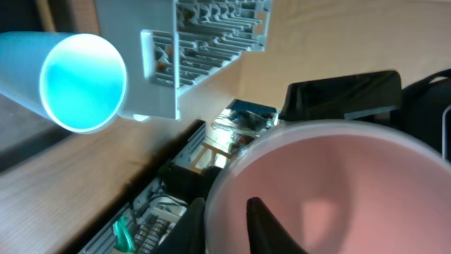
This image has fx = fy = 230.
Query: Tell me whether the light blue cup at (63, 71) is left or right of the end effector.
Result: Left, that's it.
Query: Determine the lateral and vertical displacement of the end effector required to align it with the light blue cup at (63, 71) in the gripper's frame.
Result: You'd move 15.6 centimeters left and 2.5 centimeters up.
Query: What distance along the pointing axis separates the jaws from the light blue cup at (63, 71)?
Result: About 14.7 centimeters.
